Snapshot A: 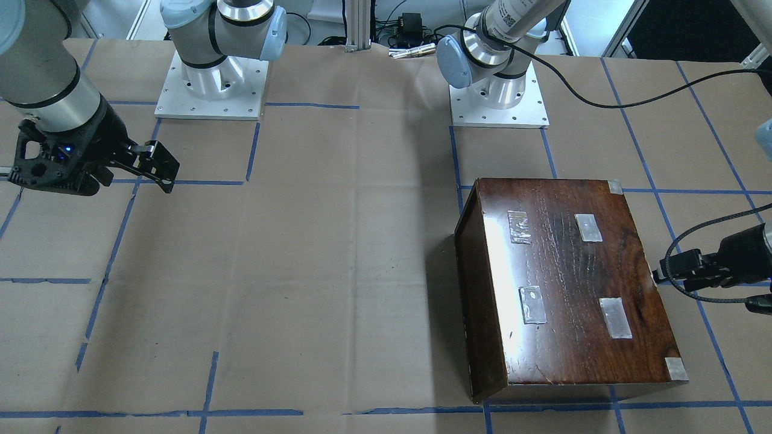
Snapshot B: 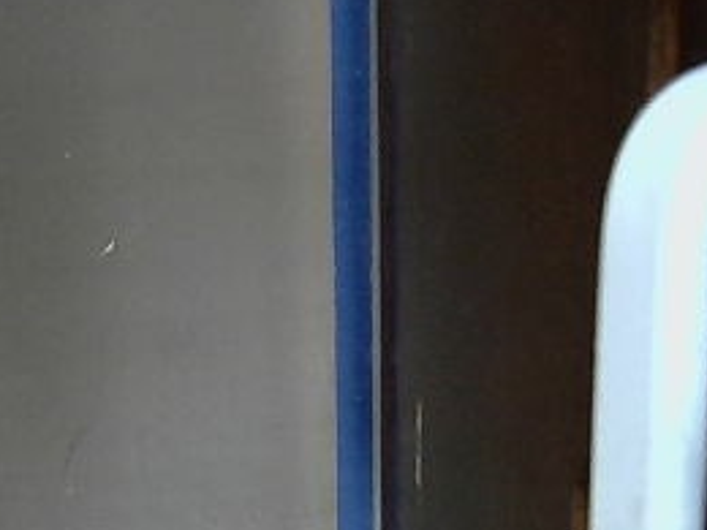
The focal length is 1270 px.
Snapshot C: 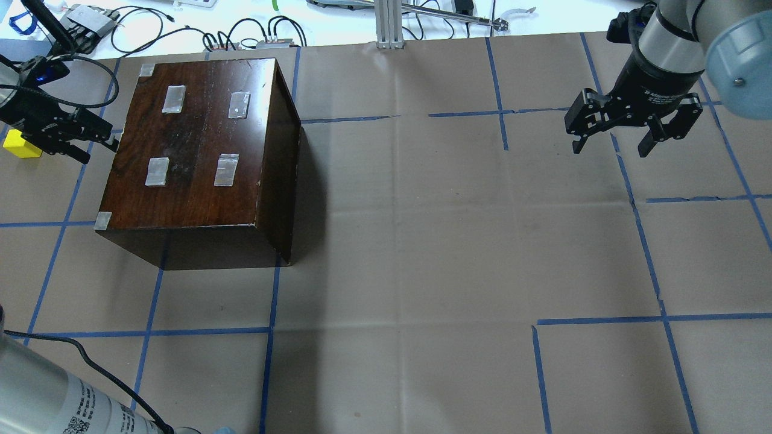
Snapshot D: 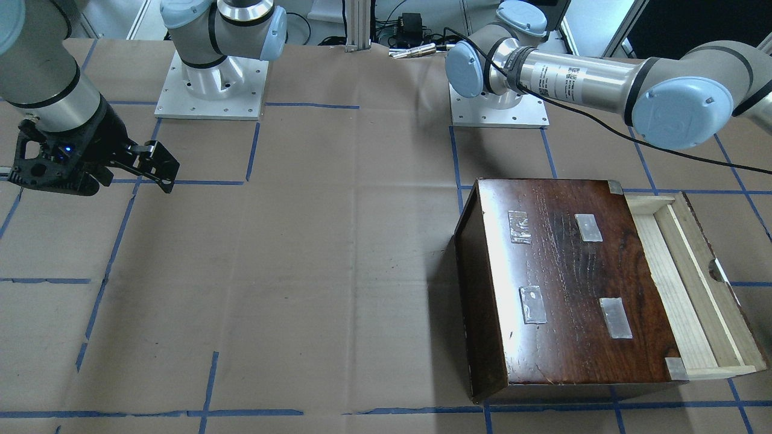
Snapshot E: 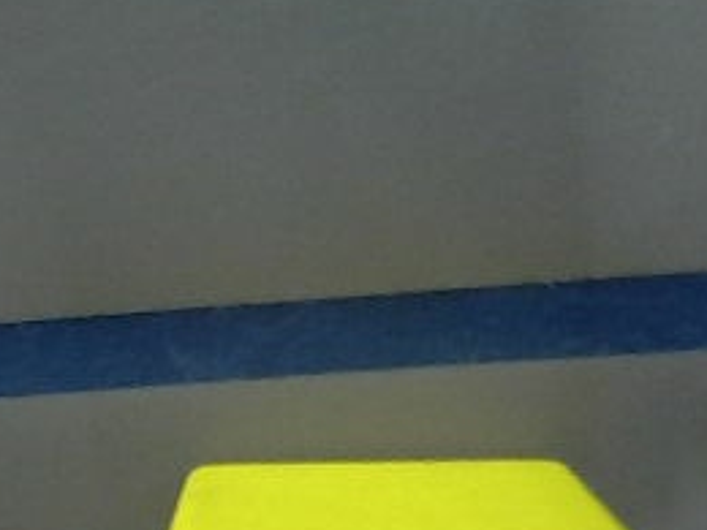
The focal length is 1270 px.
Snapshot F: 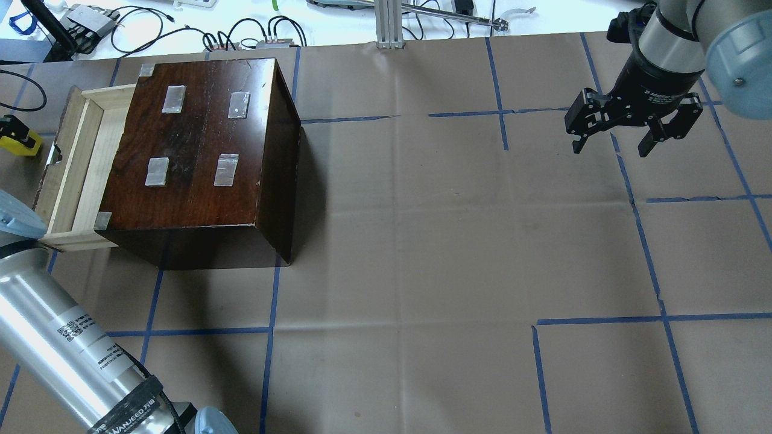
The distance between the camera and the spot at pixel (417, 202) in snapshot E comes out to 17.0 centimetres.
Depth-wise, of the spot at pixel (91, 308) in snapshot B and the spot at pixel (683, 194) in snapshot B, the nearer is the spot at pixel (683, 194) in snapshot B.
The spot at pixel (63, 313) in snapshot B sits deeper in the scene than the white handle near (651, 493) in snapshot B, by 14.3 centimetres.
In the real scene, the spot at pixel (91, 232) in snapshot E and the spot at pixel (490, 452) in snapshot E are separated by 6.2 centimetres, point to point.
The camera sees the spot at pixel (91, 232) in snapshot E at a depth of 16.8 centimetres.
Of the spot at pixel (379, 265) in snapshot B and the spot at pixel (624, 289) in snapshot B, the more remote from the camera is the spot at pixel (379, 265) in snapshot B.
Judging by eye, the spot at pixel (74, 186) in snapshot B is 29.6 centimetres from the camera.
